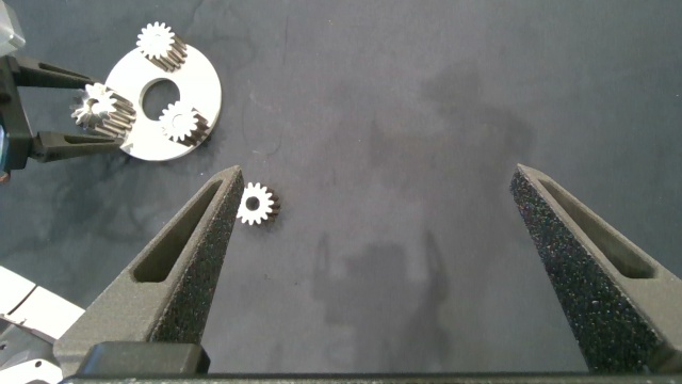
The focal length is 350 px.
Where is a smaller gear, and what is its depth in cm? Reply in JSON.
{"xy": [259, 207], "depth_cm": 34.1}
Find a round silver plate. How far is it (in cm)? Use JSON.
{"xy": [135, 74], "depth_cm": 39.2}
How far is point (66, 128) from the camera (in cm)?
40.2
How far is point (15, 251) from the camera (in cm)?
38.9
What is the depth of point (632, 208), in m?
0.332
